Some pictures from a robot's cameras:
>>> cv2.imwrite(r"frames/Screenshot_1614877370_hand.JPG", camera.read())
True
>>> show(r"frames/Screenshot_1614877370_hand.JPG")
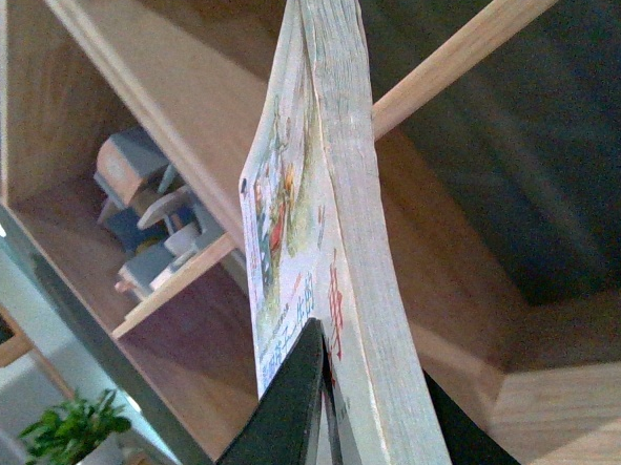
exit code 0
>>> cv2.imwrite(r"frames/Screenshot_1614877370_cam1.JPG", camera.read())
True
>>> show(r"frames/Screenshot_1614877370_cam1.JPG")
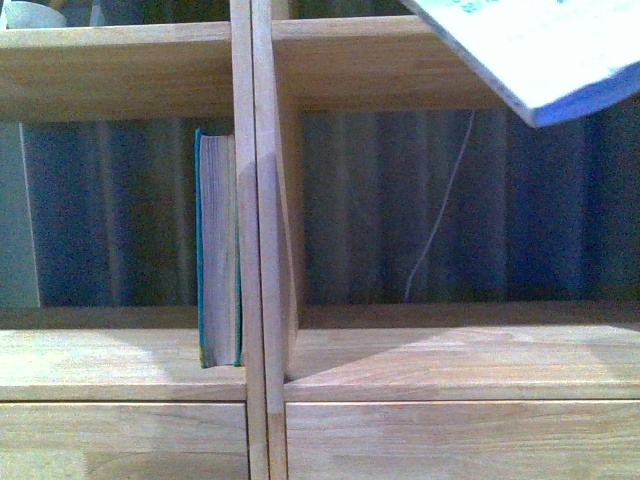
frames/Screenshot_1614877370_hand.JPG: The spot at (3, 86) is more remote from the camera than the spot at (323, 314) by 43.3 cm.
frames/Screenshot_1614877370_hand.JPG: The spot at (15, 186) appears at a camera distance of 75.8 cm.
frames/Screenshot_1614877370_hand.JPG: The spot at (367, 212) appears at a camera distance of 7.6 cm.
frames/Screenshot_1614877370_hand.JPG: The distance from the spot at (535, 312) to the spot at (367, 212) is 62.1 cm.
